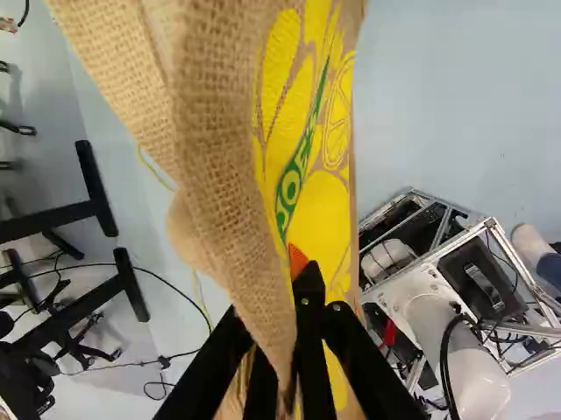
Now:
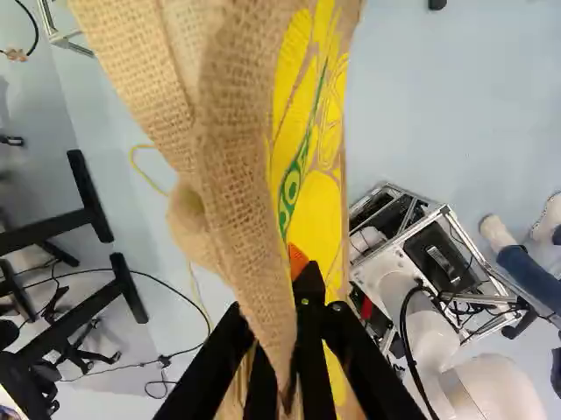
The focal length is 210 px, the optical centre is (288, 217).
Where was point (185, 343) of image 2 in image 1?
[185, 345]
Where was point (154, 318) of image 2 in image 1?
[156, 317]
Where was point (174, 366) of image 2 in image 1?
[174, 367]
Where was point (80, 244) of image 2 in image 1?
[85, 237]
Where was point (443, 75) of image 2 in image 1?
[475, 66]
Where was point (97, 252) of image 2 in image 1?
[102, 246]
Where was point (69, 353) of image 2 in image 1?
[70, 347]
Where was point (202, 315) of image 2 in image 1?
[203, 316]
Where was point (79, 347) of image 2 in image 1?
[80, 342]
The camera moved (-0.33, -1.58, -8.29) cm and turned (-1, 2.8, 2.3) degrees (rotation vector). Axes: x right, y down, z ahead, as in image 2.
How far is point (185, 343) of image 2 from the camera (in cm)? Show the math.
Same point in image 1: (185, 345)
Lens distortion: small
Corrected for the turn = (185, 345) rotated by (1, -2.8, -2.3) degrees = (178, 347)
Shift in x = 178 - 185 = -7 px, too small to triangulate
Estimated depth ≈ 162.5 cm
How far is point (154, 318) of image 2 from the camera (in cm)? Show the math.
Same point in image 1: (156, 317)
Lens distortion: small
Corrected for the turn = (156, 317) rotated by (1, -2.8, -2.3) degrees = (147, 321)
Shift in x = 147 - 154 = -7 px, too small to triangulate
Estimated depth ≈ 157.0 cm
